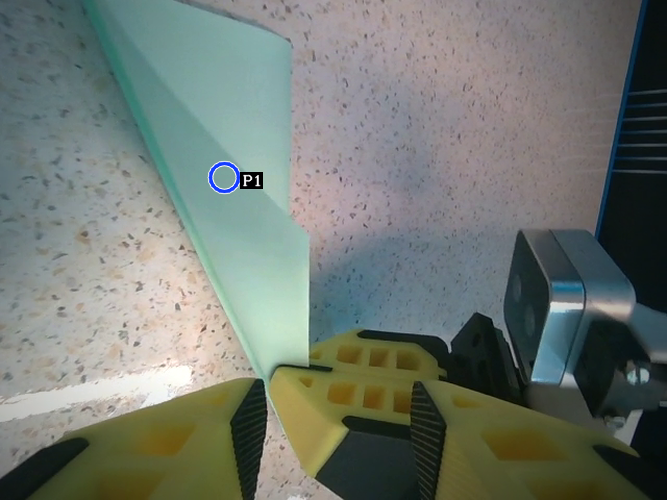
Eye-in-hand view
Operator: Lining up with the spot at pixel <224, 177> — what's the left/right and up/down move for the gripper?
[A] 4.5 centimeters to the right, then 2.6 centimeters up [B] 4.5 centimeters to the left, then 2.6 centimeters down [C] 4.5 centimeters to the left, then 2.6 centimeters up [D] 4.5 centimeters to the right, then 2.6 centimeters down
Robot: C
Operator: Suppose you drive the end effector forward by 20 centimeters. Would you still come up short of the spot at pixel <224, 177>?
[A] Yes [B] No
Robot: B
